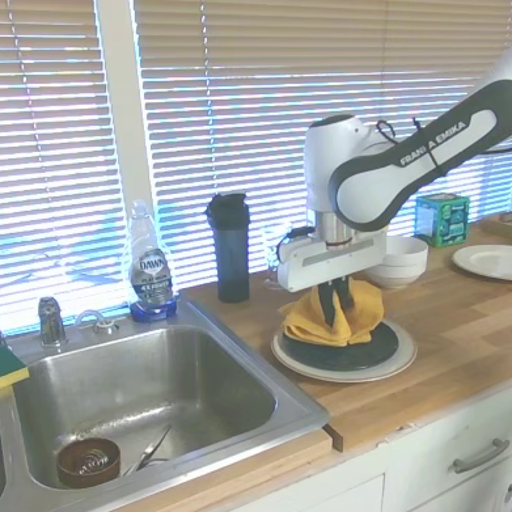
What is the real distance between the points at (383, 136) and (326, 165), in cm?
8.7
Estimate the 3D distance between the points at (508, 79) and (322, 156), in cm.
25.9
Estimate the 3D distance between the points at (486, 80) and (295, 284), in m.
0.387
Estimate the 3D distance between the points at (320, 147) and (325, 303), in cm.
27.9
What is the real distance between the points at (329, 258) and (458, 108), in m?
0.316
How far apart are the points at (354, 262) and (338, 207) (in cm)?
20.4
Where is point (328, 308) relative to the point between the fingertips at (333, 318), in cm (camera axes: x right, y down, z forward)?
-1.2, -1.9, -1.9
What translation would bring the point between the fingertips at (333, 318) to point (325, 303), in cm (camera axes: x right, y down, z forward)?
-1.7, -2.8, -1.9
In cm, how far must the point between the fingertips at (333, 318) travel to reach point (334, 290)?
6.6
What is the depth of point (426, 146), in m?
0.614
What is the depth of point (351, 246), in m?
0.863
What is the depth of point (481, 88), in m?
0.586
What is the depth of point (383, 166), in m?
0.642
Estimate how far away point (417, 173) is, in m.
0.631
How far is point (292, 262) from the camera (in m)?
0.817
